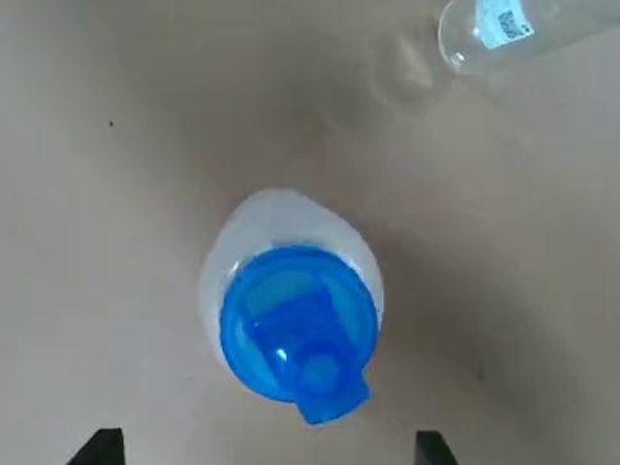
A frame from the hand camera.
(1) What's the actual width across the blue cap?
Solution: It measures about 6.1cm.
